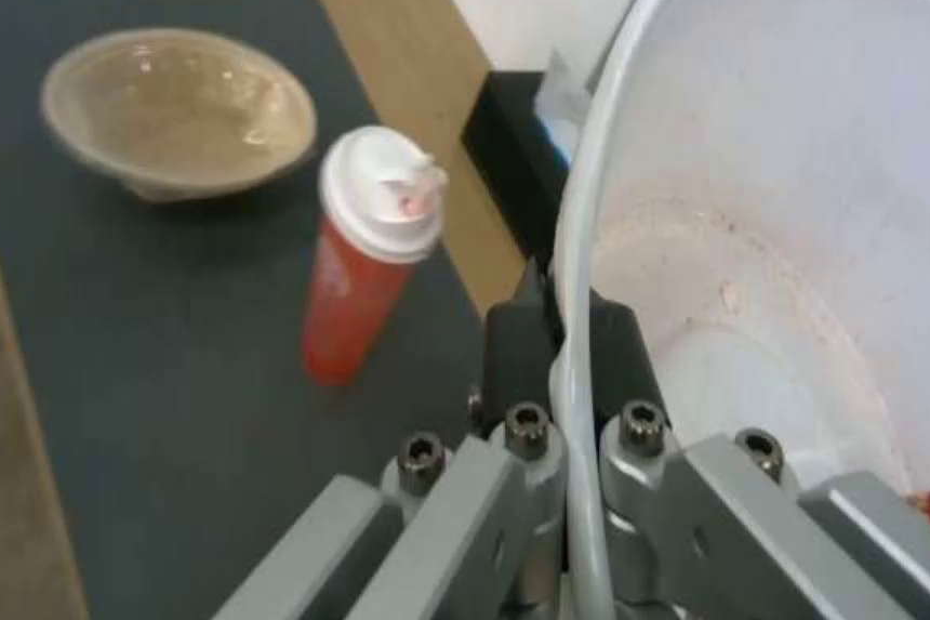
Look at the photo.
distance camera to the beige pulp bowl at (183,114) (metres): 0.530
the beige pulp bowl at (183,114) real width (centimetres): 14.8
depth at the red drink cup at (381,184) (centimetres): 38.6
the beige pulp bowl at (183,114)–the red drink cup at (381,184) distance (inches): 11.3
